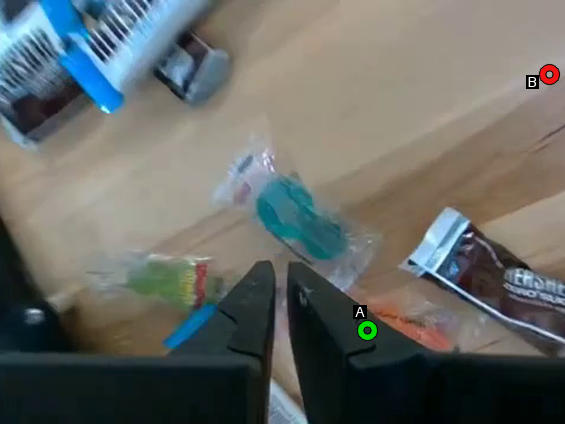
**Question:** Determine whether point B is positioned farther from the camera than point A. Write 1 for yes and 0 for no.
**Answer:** 1

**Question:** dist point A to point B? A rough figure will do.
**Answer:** The direct distance between point A and point B works out to 0.14 metres.

